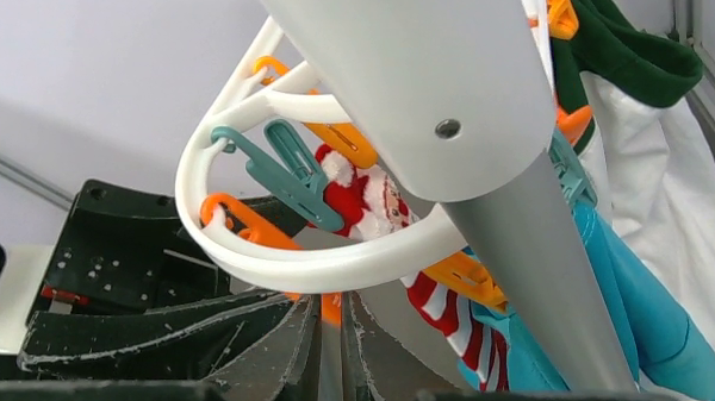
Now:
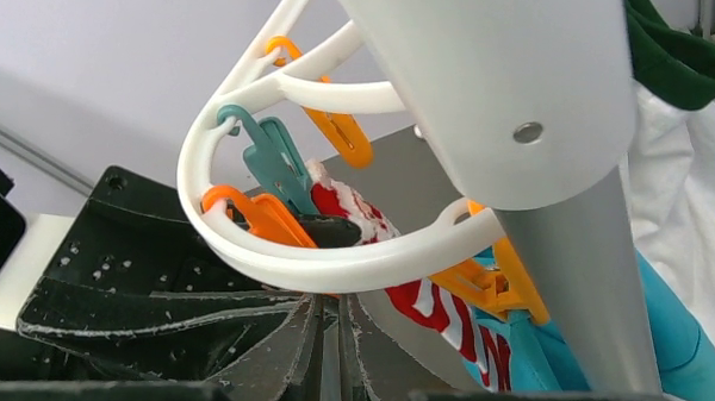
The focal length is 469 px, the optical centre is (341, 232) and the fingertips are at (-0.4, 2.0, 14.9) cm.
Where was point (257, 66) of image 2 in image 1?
[246, 85]
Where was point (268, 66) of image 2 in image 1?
[256, 84]
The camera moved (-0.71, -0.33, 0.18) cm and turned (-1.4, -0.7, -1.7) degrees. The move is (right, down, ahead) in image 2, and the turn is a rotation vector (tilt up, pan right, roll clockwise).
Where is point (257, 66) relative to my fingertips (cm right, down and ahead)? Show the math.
In image 1: (246, 85)
Lens distortion: small
Corrected for the turn = (246, 85) rotated by (1.4, 0.7, 1.7) degrees = (256, 70)
Parallax in y = 70 - 66 = 4 px, too small to triangulate
Depth by eye ≈ 20.1 cm
Right of the camera = (x - centre x) · depth / focal length = (257 - 341) · 20.1 / 469 = -3.6 cm
Down from the camera = (y - centre y) · depth / focal length = (66 - 232) · 20.1 / 469 = -7.1 cm
Offset = (right, down, depth) - fingertips = (-3.6, -7.1, 20.1) - (-0.4, 2.0, 14.9) = (-3.2, -9.1, 5.2) cm
Between the fingers? no
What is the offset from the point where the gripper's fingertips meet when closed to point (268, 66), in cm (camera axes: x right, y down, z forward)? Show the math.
In image 1: (256, 84)
Lens distortion: small
Corrected for the turn = (256, 84) rotated by (1.4, 0.7, 1.7) degrees = (266, 69)
Parallax in y = 69 - 66 = 3 px, too small to triangulate
Depth by eye ≈ 20.2 cm
Right of the camera = (x - centre x) · depth / focal length = (268 - 341) · 20.2 / 469 = -3.1 cm
Down from the camera = (y - centre y) · depth / focal length = (66 - 232) · 20.2 / 469 = -7.1 cm
Offset = (right, down, depth) - fingertips = (-3.1, -7.1, 20.2) - (-0.4, 2.0, 14.9) = (-2.7, -9.1, 5.3) cm
Between the fingers? no
